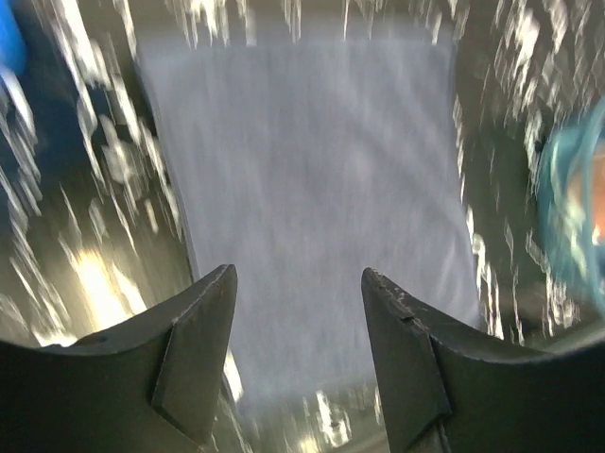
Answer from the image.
**Is pixel (216, 245) nearer to the camera than pixel (413, 248), or the other way round?**
pixel (216, 245)

**If you measured from the camera, would pixel (432, 268) or pixel (145, 193) be closer?**
pixel (145, 193)

**Under 630 mm from the camera, pixel (274, 232)?**
yes

**How far does pixel (505, 219) lie from the point of view of this shot?**
416 mm

**Pixel (85, 126) is how far from the camera?**
277 mm

**I'm wondering how far pixel (216, 245) is from pixel (145, 193).**
70 mm

**Q: distance between pixel (432, 268) and pixel (274, 232)?**
176 mm

